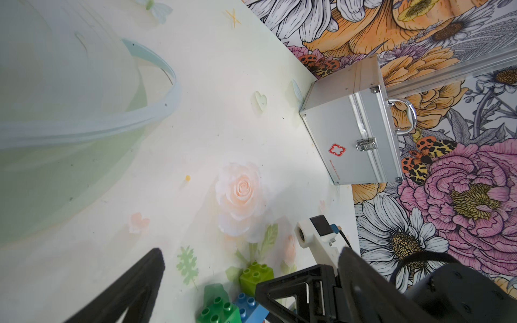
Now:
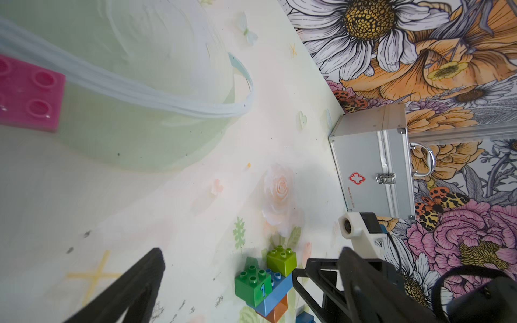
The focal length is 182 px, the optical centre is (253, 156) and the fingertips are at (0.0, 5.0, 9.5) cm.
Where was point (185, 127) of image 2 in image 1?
[61, 162]
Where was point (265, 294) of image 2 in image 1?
out of view
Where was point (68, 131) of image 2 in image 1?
out of view
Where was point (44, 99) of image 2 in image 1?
out of view
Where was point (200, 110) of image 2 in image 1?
[83, 131]
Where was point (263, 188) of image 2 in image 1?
[215, 198]
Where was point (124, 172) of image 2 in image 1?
out of view
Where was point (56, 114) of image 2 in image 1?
out of view
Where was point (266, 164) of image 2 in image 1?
[215, 168]
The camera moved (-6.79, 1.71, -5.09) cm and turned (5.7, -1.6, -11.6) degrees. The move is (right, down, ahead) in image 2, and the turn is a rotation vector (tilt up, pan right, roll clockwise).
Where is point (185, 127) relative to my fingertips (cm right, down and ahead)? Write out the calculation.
Match in image 1: (61, 162)
Lens distortion: small
Without the rotation = (61, 162) rotated by (-5.7, 1.6, 11.6) degrees = (73, 142)
Shift in x = 73 - 185 = -112 px
Pixels from centre = 73 - 253 = -180 px
Depth = (focal length · move right - pixels from centre · move ahead) / shift = (182 · (-6.79) - (-180) · (-5.09)) / (-112) = (-1235.78 - 916.2) / (-112) = -2151.98 / (-112) = 19.2 cm
Right of the camera ≈ -7.2 cm
Down from the camera ≈ -2.8 cm
Offset = (right, down, depth) - fingertips = (-7.2, -2.8, 19.2) - (0.0, 5.0, 9.5) = (-7.2, -7.8, 9.7) cm
Between the fingers? no
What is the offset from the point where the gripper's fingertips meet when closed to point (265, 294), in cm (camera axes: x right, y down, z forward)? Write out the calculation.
Match in image 1: out of view, so can't triangulate
Estimated depth ≈ 21.3 cm
Right of the camera ≈ 1.5 cm
Down from the camera ≈ 15.2 cm
Offset = (right, down, depth) - fingertips = (1.5, 15.2, 21.3) - (0.0, 5.0, 9.5) = (1.5, 10.2, 11.8) cm
Between the fingers? no
